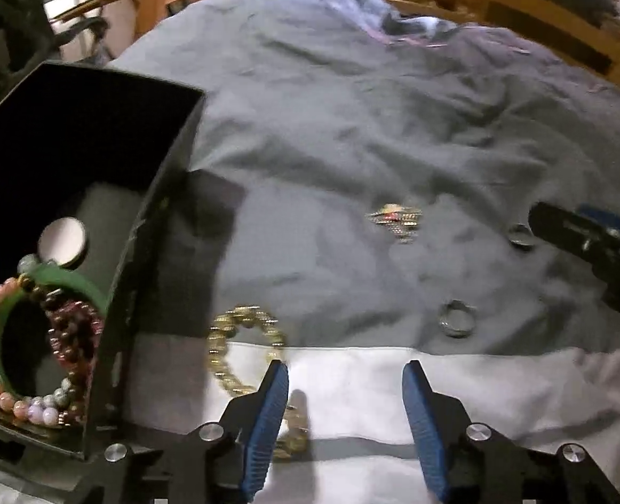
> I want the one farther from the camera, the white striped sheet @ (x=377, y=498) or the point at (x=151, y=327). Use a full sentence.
Depth comparison of the white striped sheet @ (x=377, y=498) and the point at (x=151, y=327): the farther is the point at (x=151, y=327).
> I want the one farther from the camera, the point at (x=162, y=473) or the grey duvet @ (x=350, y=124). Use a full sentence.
Depth comparison of the point at (x=162, y=473) and the grey duvet @ (x=350, y=124): the farther is the grey duvet @ (x=350, y=124).
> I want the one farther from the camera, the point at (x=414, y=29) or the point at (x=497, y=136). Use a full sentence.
Depth comparison of the point at (x=414, y=29) and the point at (x=497, y=136): the farther is the point at (x=414, y=29).
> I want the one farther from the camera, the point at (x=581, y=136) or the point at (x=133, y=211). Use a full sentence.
Depth comparison of the point at (x=581, y=136) and the point at (x=133, y=211): the farther is the point at (x=581, y=136).
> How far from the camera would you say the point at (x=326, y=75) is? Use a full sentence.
The point at (x=326, y=75) sits 11.0 in from the camera.
